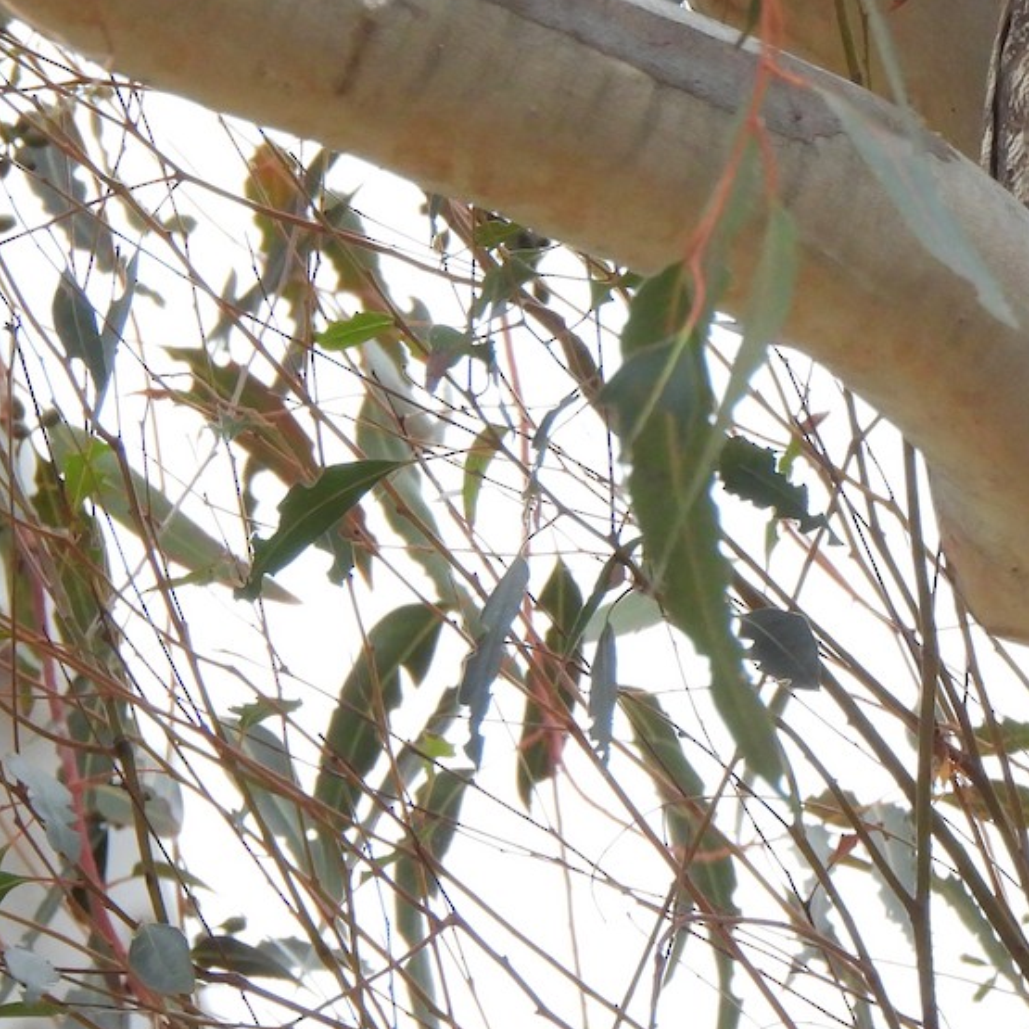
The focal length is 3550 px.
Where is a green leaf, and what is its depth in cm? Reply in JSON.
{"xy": [685, 494], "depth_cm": 111.9}
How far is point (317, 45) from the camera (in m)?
1.22
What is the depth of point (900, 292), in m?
1.29
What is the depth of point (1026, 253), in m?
1.31
